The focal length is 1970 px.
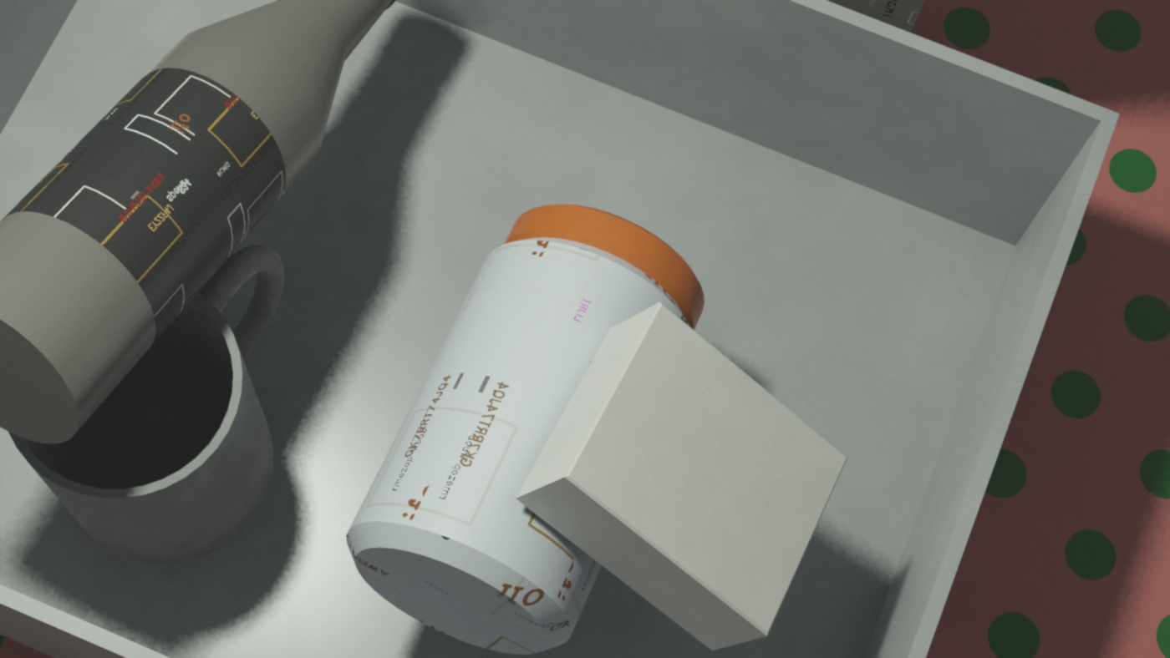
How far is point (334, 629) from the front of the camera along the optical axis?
72.4 cm

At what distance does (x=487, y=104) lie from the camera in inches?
31.35

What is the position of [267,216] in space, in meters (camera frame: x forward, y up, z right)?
(0.776, 0.044, -0.125)

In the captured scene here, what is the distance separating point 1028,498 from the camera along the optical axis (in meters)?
0.755

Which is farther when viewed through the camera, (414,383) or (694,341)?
(414,383)

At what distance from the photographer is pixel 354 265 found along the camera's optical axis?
0.771 metres

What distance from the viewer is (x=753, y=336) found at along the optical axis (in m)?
0.769

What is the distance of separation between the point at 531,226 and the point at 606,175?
115 millimetres

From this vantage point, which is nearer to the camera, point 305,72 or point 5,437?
point 305,72

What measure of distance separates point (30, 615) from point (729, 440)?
22.3 cm

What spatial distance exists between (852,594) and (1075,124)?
0.630ft

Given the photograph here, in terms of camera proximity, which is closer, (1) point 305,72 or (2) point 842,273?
(1) point 305,72

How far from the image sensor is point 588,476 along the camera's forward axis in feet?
1.939

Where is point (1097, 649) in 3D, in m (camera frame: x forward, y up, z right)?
(0.737, -0.120, 0.192)

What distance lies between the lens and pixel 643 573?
0.613 meters

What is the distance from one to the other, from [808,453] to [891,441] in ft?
0.419

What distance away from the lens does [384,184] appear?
0.783 metres

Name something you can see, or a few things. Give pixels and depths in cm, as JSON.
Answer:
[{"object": "jar", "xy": [497, 426], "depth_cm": 62.9}]
